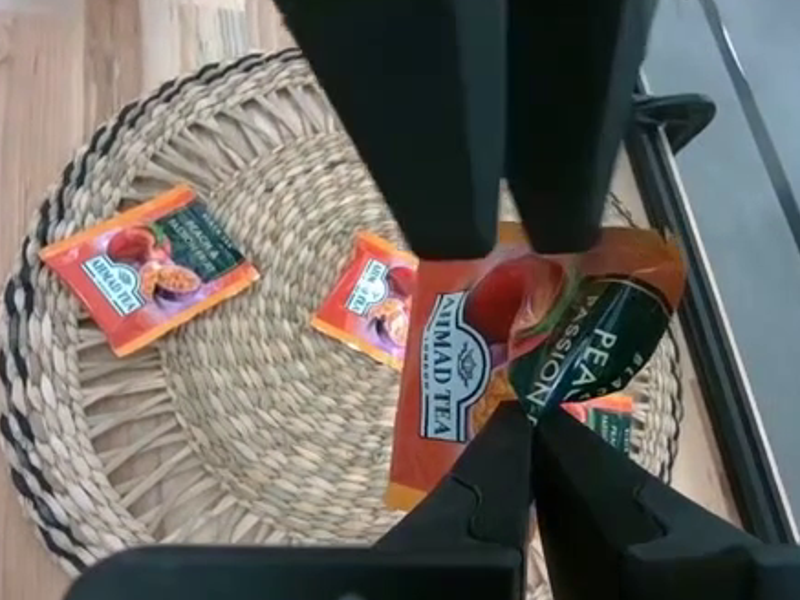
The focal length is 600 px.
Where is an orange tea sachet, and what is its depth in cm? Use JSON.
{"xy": [151, 267], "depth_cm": 29.3}
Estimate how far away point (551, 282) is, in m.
0.11
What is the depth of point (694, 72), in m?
2.18
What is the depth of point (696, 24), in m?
2.28
